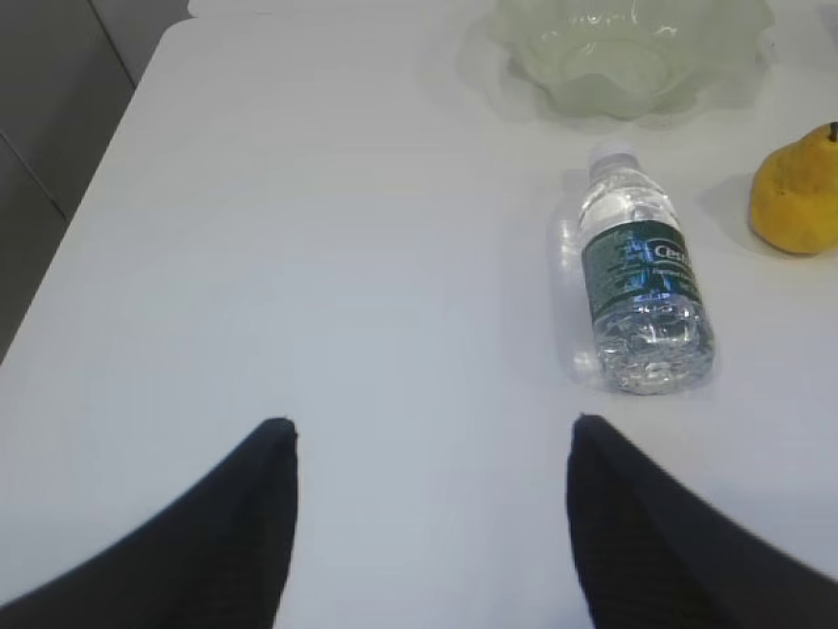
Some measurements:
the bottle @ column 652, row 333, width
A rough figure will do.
I'd say 6 centimeters.
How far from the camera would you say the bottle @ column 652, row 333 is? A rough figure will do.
The depth is 33 centimeters.
